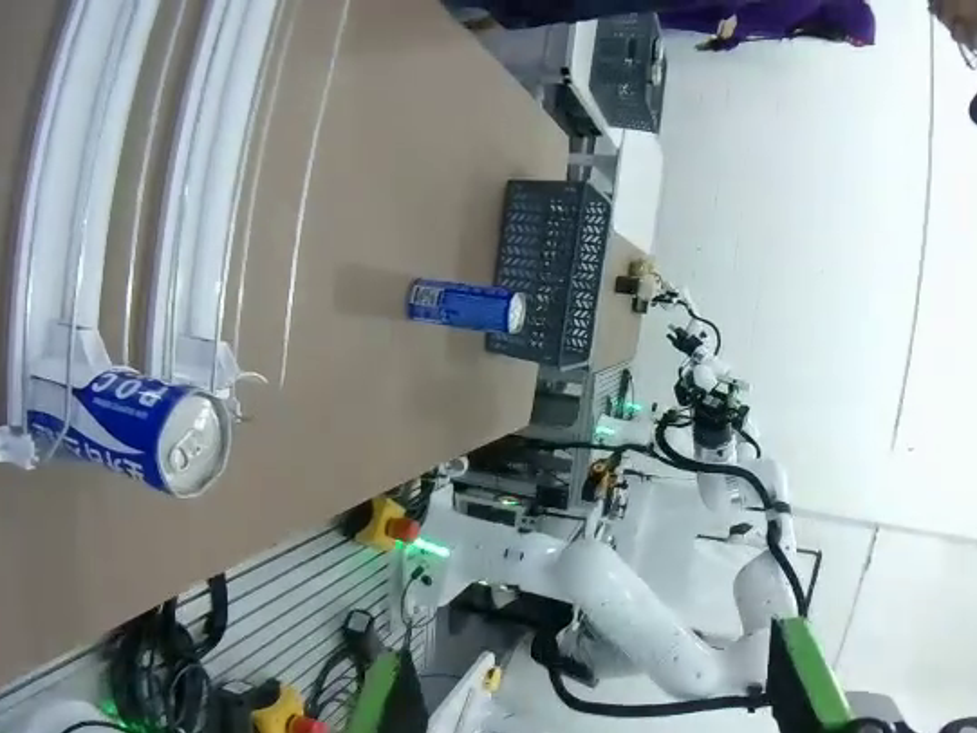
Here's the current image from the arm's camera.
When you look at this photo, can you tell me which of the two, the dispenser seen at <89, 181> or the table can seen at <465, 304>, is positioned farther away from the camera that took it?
the table can
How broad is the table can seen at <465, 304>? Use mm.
roughly 53 mm
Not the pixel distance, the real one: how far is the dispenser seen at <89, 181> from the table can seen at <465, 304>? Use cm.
roughly 47.9 cm
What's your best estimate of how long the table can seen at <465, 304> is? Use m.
roughly 0.143 m
